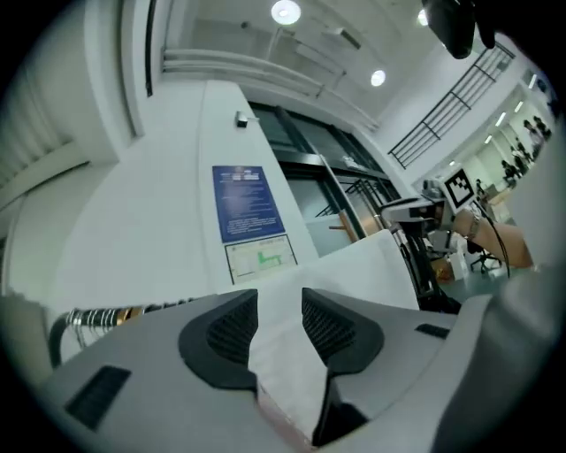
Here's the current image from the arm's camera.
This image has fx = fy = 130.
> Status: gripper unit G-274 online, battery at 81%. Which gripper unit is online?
Unit G-274
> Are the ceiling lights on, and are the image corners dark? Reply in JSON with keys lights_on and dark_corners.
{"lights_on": true, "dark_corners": true}
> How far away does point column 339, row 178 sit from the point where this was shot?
1.79 m
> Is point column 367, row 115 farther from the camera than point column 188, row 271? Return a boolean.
true
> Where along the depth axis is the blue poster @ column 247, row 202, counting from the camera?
0.64 m
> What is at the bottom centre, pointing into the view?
It is a pair of dark, ridged gripper fingers.
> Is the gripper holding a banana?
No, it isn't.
